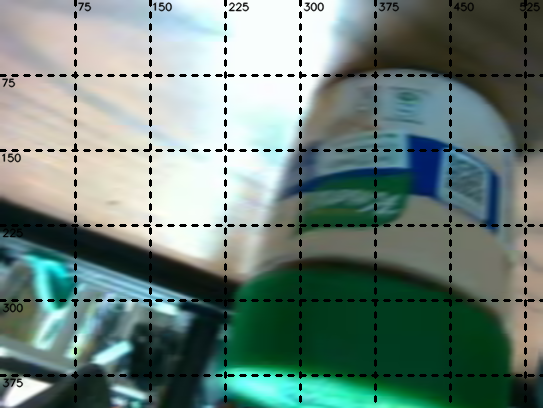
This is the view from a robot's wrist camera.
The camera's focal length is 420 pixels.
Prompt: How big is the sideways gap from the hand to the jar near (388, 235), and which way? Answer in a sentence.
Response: The sideways correction needed to align the end effector with the jar near (388, 235) is 16 mm right.

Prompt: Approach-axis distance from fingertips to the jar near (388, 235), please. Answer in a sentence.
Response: Looking down the gripper's axis, the fingertips are behind the jar near (388, 235) by 8 mm.

